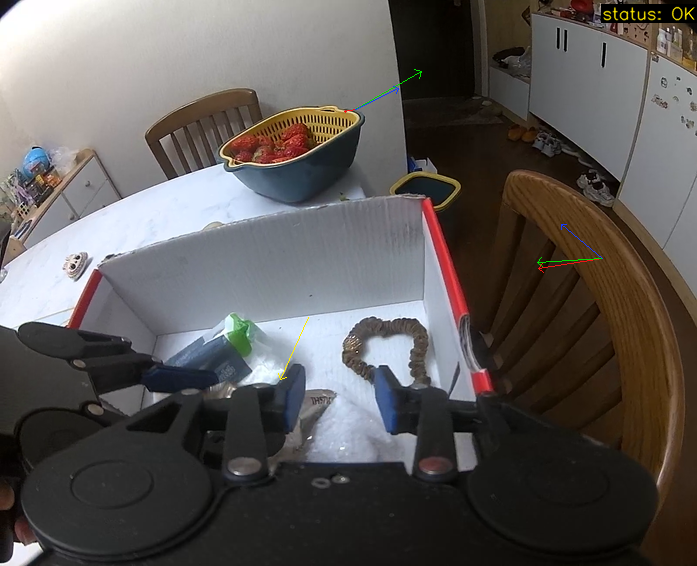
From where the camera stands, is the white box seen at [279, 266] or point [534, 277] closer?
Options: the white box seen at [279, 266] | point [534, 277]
the white box seen at [279, 266]
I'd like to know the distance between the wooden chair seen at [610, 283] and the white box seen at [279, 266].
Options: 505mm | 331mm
331mm
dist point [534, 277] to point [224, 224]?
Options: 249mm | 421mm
421mm
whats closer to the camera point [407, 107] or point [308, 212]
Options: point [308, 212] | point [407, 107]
point [308, 212]
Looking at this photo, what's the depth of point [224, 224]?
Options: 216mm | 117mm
216mm
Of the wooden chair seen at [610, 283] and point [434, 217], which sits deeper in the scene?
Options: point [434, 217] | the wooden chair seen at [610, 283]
the wooden chair seen at [610, 283]
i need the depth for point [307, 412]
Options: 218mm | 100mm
218mm
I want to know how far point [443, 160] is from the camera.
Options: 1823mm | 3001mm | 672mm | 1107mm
1823mm
